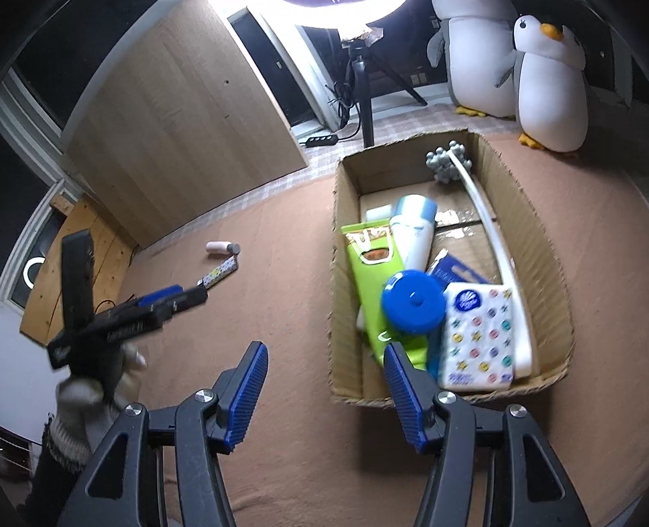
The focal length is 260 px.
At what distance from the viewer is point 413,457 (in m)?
0.15

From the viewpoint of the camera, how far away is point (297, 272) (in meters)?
0.31

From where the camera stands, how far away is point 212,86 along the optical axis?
0.32 metres

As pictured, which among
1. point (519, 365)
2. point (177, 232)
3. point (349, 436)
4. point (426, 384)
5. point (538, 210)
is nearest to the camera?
point (426, 384)

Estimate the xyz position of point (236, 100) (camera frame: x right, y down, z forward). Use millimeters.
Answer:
(-146, -276, 347)

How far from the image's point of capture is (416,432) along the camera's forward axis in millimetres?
62

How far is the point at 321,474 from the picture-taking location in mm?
170

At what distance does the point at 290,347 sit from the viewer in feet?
0.84

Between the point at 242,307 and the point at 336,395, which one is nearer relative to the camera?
the point at 336,395

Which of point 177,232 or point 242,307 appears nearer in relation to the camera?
point 242,307

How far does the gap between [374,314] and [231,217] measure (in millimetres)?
361

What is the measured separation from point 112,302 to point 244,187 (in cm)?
53.1

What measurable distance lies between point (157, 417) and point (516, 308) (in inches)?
8.62

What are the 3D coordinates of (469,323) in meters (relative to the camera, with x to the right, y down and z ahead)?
(0.100, 0.040, 0.152)

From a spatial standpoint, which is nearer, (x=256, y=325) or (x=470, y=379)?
(x=470, y=379)

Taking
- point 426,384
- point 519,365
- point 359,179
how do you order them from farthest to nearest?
point 359,179, point 519,365, point 426,384

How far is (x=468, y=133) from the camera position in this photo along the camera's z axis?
0.752ft

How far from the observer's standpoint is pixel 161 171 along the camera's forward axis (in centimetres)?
44.5

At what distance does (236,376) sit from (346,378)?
11.0 centimetres

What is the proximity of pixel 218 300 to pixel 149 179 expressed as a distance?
36.4 centimetres

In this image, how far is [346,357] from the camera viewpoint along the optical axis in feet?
0.60

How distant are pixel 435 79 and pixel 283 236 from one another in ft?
1.50

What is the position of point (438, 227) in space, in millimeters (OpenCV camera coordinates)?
(121, -39, 250)
